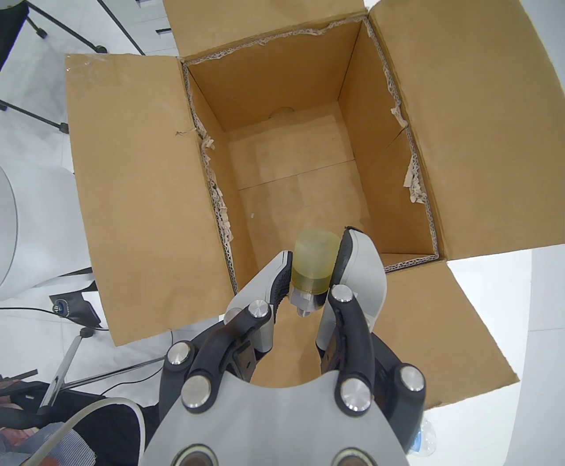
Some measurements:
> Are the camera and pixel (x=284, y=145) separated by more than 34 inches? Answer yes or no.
no
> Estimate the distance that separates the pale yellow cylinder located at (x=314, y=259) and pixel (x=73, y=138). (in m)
roughly 0.258 metres
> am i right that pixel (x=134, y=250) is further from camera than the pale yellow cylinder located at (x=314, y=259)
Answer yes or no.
yes
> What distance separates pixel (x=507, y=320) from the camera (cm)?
roughly 35.9 centimetres
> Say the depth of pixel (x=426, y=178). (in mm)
roughly 221 millimetres
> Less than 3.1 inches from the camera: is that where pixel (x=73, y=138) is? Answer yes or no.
no
